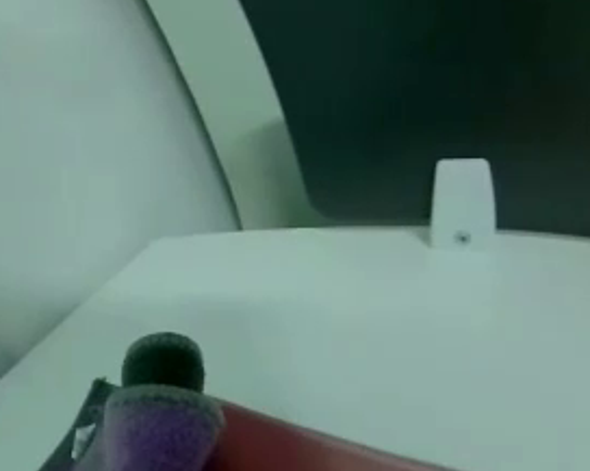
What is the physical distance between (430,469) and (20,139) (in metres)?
0.405

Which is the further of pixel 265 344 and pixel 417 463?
pixel 265 344

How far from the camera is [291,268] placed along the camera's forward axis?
0.275 meters

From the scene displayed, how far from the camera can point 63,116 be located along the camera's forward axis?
305 mm

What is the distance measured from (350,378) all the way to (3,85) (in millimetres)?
396

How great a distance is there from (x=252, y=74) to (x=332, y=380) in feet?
1.231

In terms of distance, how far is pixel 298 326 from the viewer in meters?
0.215

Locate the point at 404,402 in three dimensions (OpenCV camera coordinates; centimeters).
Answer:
(5.8, 7.6, 15.6)

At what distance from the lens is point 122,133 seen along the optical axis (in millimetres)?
368

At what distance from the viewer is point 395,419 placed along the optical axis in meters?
0.148

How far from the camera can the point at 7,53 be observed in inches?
9.94

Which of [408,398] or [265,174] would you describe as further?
[265,174]

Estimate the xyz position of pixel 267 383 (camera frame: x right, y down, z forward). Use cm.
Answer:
(-1.1, 8.3, 17.9)

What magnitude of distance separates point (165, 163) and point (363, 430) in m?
0.391

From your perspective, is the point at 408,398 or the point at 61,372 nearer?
the point at 408,398

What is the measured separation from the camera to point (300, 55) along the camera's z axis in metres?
0.225

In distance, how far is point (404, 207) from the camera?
10.27 inches
